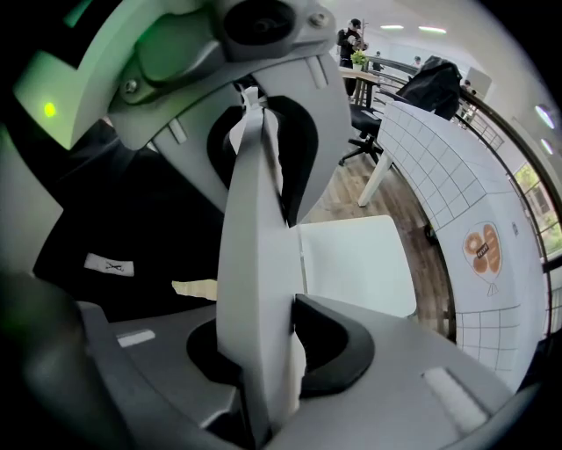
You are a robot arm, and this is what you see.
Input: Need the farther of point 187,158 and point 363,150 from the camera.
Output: Point 363,150, I'd say.
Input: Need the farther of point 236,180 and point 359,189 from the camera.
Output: Point 359,189, I'd say.
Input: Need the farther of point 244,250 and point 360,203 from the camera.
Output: Point 360,203, I'd say.
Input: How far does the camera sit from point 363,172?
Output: Estimated at 108.7 cm.
